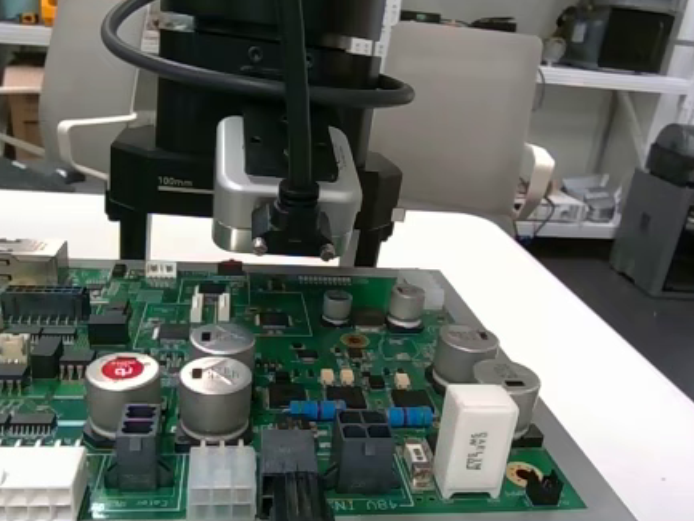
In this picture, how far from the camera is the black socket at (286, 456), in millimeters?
Approximately 140 mm.
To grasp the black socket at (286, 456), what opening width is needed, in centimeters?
Maybe 1.2 cm.
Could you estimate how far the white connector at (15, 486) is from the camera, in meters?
I'd estimate 0.126 m.
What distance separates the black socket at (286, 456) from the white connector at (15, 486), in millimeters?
~56 mm
